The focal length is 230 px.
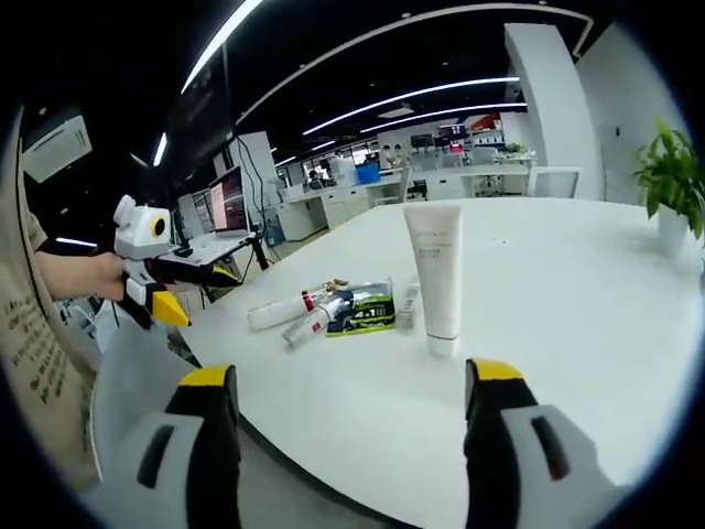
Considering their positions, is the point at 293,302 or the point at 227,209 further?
the point at 227,209

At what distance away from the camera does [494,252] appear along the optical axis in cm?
46.2

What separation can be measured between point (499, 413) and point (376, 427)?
0.192 metres

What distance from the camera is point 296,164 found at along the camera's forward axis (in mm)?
5317

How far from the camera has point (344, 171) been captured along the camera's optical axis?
3034 millimetres

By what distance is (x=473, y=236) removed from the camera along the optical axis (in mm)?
583

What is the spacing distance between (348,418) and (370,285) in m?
0.294

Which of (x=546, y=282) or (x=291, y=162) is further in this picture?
(x=291, y=162)

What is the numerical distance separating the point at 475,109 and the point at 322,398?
6522mm

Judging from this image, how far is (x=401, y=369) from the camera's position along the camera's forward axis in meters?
0.264

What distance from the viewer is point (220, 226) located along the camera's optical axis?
33.11 inches

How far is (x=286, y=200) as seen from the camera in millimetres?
3826

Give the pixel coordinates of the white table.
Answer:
[573,331]

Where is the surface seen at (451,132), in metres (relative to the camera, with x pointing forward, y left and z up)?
(4.032, -2.130, 2.775)

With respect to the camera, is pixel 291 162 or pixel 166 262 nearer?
pixel 166 262

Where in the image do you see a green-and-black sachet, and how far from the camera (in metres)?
[366,310], 0.403 metres

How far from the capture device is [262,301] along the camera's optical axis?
54.7 cm

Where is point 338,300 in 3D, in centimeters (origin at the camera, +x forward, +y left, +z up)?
(41.4, 2.2, -6.7)

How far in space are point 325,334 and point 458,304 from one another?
22.5 cm
